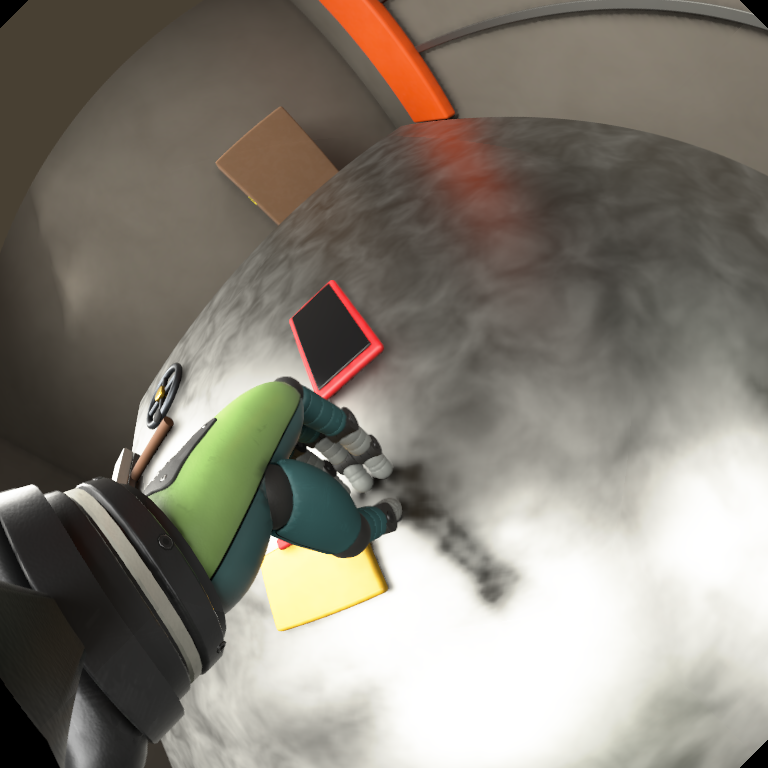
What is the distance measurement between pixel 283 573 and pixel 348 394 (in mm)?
151

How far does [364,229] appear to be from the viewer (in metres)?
0.385

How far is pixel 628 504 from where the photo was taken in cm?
11.4

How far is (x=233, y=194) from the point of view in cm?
118.3

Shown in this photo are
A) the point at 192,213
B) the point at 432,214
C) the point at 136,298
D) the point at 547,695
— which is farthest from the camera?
the point at 136,298

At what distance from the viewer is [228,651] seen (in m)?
0.191

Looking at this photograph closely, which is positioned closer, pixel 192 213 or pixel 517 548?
pixel 517 548

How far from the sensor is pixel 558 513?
0.438 ft

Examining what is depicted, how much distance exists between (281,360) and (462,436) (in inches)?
9.08

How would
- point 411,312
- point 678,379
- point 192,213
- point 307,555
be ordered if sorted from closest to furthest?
point 678,379, point 307,555, point 411,312, point 192,213

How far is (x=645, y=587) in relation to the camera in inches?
3.52

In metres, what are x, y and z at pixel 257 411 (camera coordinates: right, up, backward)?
(-0.045, -0.010, -0.105)

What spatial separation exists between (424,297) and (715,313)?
22.7 centimetres

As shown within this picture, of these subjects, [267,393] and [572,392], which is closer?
[267,393]

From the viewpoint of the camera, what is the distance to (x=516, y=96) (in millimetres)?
631

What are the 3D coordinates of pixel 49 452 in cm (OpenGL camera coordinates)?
(-233.3, -47.8, -126.6)

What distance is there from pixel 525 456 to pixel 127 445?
7.704 ft

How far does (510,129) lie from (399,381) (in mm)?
431

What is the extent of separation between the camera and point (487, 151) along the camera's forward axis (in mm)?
332

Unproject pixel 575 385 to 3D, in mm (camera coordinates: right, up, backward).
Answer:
(110, -1, -158)

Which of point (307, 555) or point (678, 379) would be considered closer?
point (678, 379)

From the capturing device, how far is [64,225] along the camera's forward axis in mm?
789

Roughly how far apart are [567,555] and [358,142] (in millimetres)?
1766
